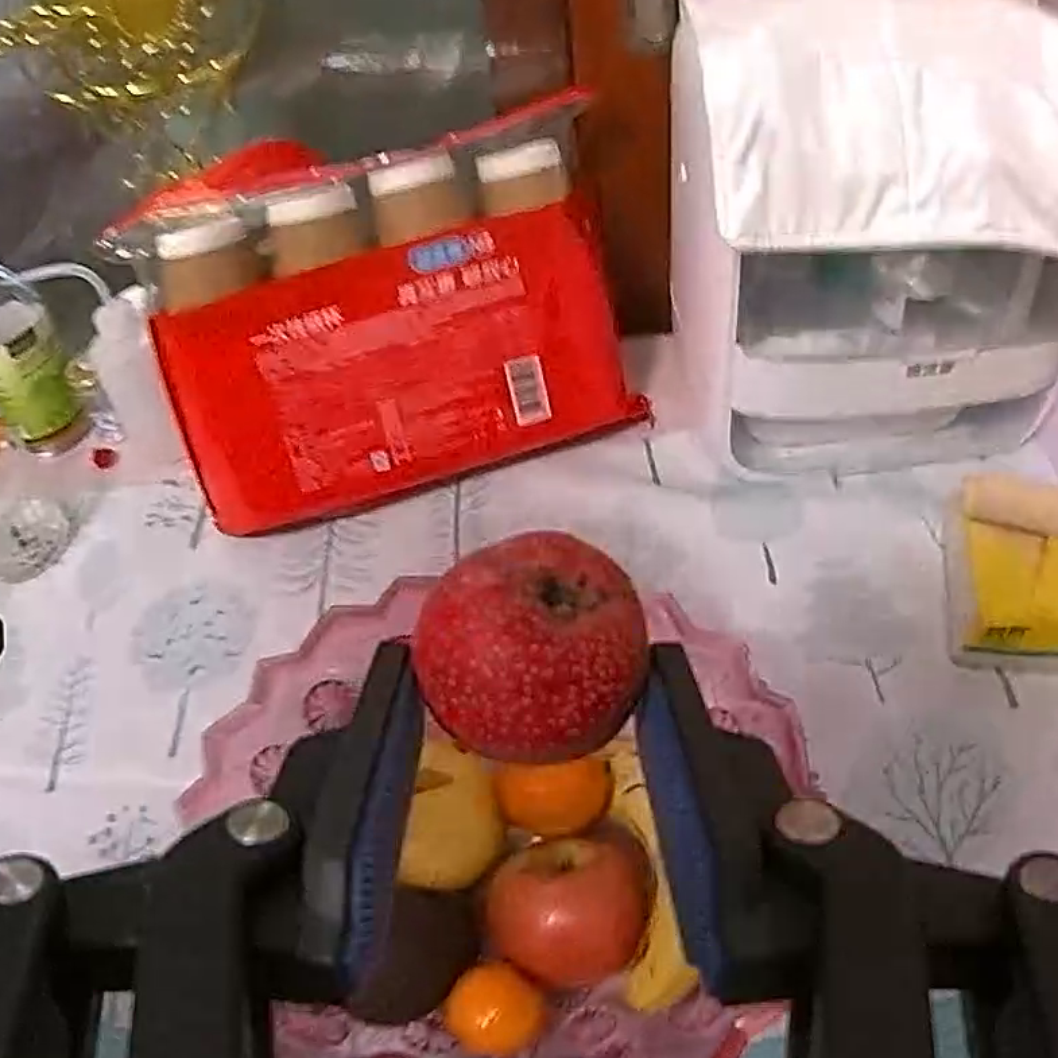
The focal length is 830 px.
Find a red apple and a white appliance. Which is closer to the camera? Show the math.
Red apple: pixel (527, 644), depth ≈ 10.3 cm
White appliance: pixel (910, 170), depth ≈ 34.7 cm
Compare the depths: 10.3 < 34.7
Answer: red apple
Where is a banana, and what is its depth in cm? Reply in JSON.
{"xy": [662, 973], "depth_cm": 26.8}
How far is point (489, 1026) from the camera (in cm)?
25.9
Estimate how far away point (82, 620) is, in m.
0.487
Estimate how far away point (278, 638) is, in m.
0.469
